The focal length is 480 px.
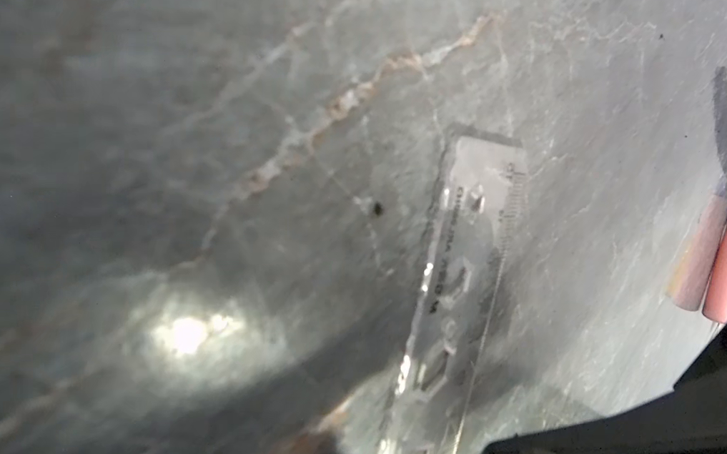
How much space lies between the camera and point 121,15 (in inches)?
2.01

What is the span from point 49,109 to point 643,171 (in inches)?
7.69

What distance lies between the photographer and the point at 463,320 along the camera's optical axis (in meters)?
0.12

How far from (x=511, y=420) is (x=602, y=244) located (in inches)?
2.75

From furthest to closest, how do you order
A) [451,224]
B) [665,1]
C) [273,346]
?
[665,1] > [451,224] > [273,346]

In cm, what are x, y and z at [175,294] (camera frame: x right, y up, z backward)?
(-2.3, -0.8, -6.4)

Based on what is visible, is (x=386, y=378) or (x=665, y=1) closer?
(x=386, y=378)

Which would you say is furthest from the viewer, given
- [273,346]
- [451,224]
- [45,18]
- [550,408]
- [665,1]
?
[550,408]

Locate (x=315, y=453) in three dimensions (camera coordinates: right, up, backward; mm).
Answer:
(-8, -39, -93)

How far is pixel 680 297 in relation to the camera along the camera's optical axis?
1.045 ft

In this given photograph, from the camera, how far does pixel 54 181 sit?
2.05 inches

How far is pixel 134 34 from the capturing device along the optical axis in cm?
5.2

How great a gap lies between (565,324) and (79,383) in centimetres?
15.1

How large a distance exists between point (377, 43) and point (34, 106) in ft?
0.14

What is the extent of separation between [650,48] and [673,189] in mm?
100

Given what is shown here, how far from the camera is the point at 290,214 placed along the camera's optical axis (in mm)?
72

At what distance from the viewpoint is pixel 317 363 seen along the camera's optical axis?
86mm

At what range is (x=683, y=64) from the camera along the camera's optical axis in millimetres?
181

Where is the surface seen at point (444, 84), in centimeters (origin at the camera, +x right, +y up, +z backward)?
(1.6, 2.5, -8.7)

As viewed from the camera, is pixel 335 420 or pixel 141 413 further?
pixel 335 420

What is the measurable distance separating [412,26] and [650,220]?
0.18m

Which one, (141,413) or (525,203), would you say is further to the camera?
(525,203)

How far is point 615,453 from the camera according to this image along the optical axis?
92 mm
